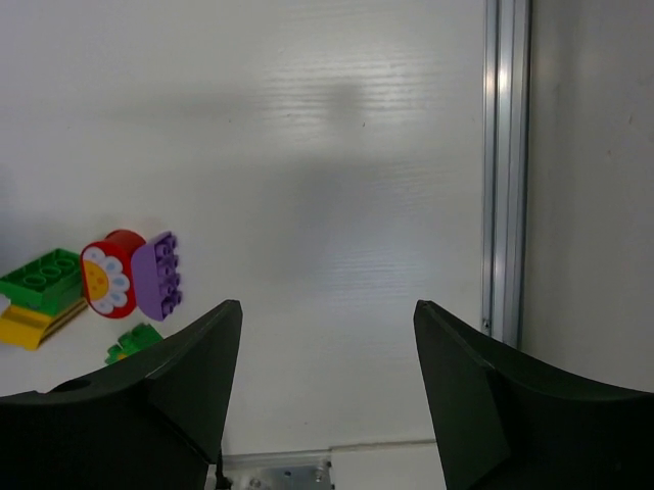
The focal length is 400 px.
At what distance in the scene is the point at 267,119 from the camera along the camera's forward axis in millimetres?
285

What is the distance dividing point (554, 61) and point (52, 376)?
0.476 meters

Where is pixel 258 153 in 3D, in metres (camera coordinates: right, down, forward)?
(-0.056, -0.070, 0.293)

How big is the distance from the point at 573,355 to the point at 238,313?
0.816ft

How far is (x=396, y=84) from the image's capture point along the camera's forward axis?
27.6 centimetres

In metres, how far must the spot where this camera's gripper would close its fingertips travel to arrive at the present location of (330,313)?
0.190

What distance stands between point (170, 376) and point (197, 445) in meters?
0.027

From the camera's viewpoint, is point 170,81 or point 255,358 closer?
point 170,81

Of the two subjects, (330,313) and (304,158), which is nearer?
(304,158)

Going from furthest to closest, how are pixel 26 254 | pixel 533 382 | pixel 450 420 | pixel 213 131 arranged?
1. pixel 26 254
2. pixel 213 131
3. pixel 450 420
4. pixel 533 382

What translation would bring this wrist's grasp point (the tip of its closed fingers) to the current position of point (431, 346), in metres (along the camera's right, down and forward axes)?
(0.033, 0.008, -0.026)

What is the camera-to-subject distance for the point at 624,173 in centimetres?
20.8

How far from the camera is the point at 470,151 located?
0.290 metres

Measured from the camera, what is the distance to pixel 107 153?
29.5 cm

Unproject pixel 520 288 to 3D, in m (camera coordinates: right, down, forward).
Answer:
(0.156, 0.032, 0.335)

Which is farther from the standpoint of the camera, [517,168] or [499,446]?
[517,168]

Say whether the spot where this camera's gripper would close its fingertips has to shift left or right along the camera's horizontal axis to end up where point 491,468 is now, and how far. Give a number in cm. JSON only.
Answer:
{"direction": "right", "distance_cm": 3.3}

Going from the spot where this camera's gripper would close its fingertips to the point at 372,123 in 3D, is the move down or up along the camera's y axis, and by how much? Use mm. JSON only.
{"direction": "up", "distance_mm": 112}

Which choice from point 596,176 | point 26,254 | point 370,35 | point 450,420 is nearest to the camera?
point 450,420

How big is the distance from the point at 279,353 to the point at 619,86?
0.984ft

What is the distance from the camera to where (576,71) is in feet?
0.775

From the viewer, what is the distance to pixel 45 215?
1.024ft

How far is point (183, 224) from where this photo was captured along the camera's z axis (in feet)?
1.025

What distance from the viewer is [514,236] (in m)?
0.314

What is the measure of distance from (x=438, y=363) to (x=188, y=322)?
0.905 ft

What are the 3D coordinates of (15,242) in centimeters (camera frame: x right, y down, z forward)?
(-25.6, -0.6, 32.0)

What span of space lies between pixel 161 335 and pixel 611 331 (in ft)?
1.097
